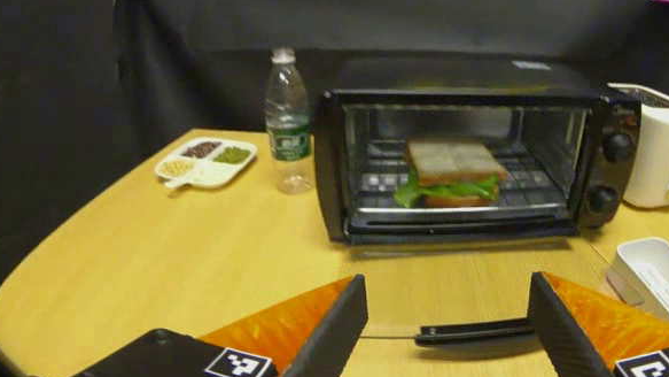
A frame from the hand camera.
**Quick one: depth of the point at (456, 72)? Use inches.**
Approximately 14.0 in.

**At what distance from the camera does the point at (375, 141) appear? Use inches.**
Estimated at 20.8 in.

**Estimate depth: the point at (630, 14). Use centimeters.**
Roughly 49.0 cm.

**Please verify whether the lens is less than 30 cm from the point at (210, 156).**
No.

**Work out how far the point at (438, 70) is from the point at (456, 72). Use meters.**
roughly 0.023 m

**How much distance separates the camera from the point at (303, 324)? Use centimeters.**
About 11.9 cm.

